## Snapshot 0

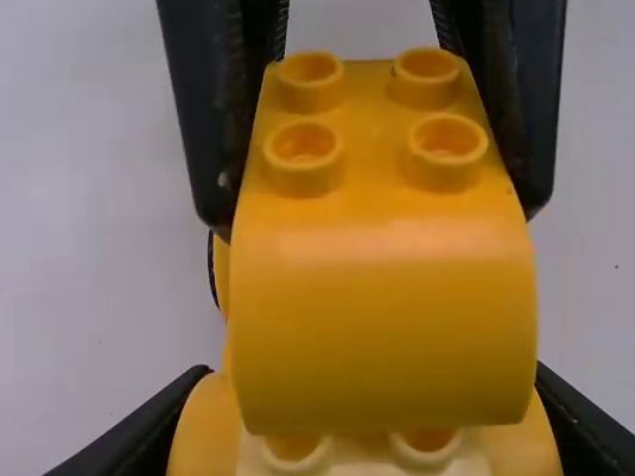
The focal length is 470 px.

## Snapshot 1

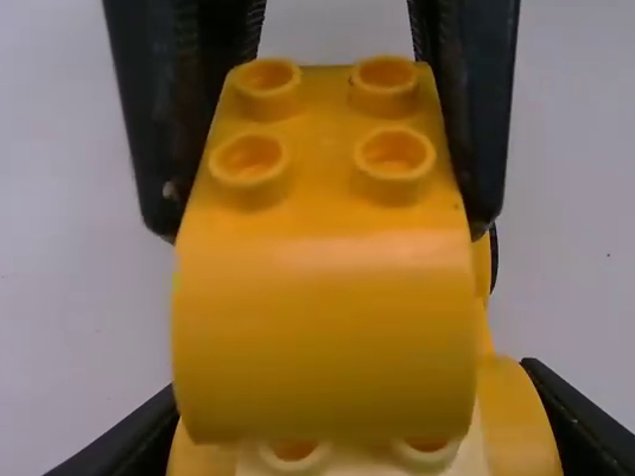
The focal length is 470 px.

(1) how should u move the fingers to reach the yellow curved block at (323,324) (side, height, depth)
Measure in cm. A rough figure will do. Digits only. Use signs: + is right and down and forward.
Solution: [0, -4, -3]
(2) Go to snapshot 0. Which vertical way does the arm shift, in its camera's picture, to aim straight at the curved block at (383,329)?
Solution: up
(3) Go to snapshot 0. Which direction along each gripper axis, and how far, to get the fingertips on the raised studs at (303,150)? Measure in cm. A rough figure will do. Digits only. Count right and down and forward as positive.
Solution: [-1, -5, -1]
